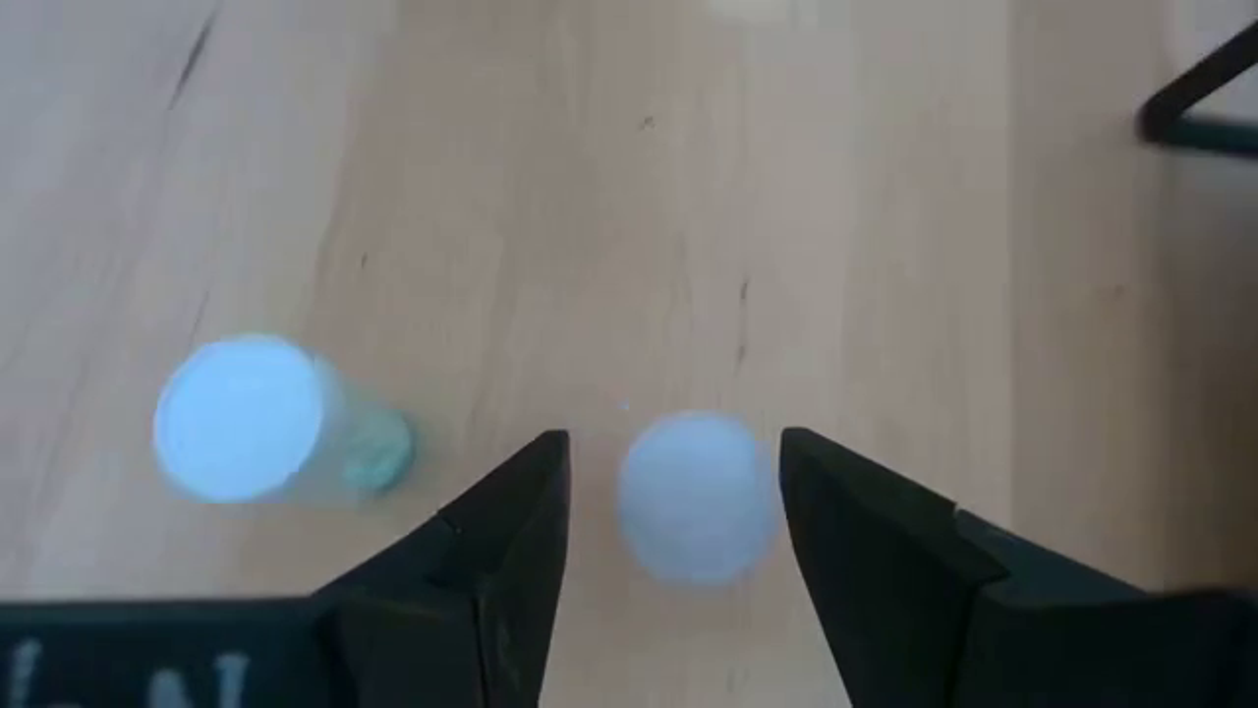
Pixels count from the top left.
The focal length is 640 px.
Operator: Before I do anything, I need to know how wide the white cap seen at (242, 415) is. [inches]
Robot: Around 1.1 in across.
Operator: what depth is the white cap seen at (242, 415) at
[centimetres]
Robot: Close to 10.1 cm.
